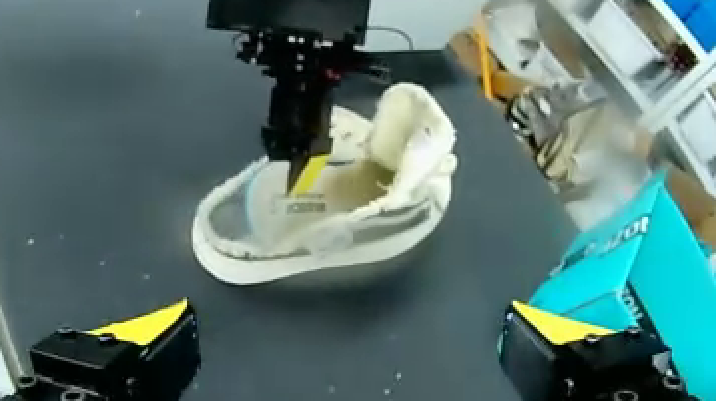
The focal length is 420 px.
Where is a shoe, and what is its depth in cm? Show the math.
Pixel: (403, 178)
Edge pixels: (220, 281), (452, 125)
Size in the image = sqrt((452 - 220)^2 + (281 - 125)^2) = 280 px
Real size ≈ 22.3 cm
Distance = focal length * real size / size in the image = 420 * 22.3 / 280 = 33.5 cm
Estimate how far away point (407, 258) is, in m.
0.412
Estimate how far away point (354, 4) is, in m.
0.270
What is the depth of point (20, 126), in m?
0.295
